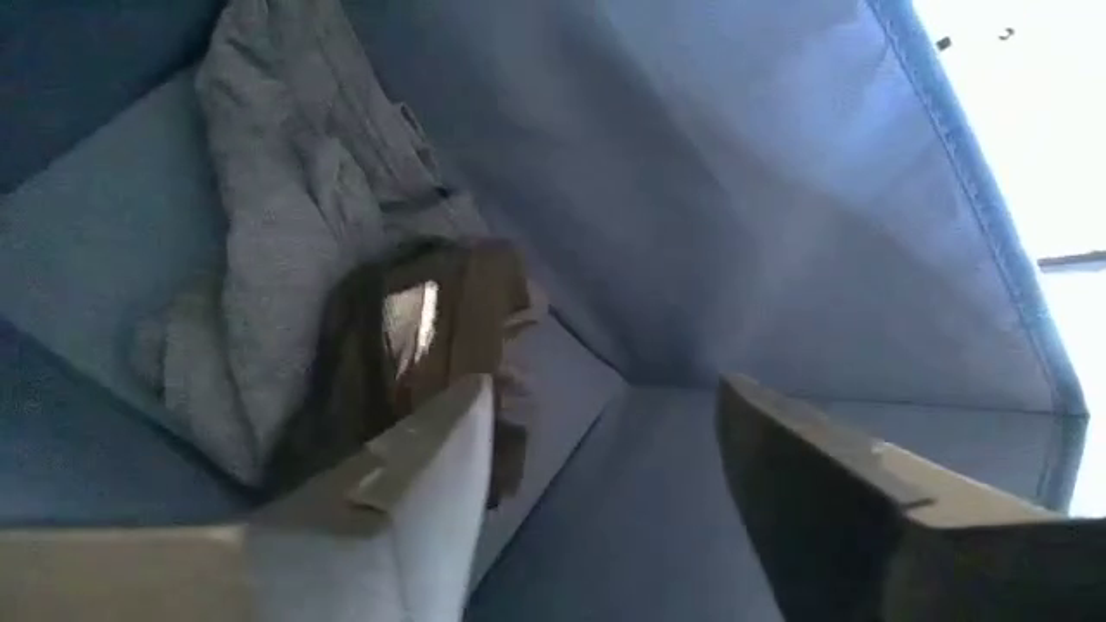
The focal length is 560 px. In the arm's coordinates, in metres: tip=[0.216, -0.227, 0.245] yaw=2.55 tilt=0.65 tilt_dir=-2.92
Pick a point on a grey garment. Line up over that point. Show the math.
Grey garment: at (277, 260)
Spot straight below the gripper: (376, 380)
Gap right in the picture ~ -0.056 m
Gap up in the picture ~ 0.058 m
Picture right, in the arm's axes = (cos(yaw), sin(yaw)) = (cos(2.55), sin(2.55)) = (-0.830, 0.558)
Picture up, in the arm's axes = (-sin(yaw), cos(yaw)) = (-0.558, -0.830)
Move = gap right * picture right + gap up * picture up = -0.056 * (-0.830, 0.558) + 0.058 * (-0.558, -0.830) = (0.014, -0.079) m
Goal = tip + move = (0.216, -0.227) + (0.014, -0.079) = (0.230, -0.306) m
Distance to move = sqrt(0.014**2 + (-0.079)**2) = 0.080 m
Lined up before moving (within 0.02 m)? 0.080 >= 0.02, so no
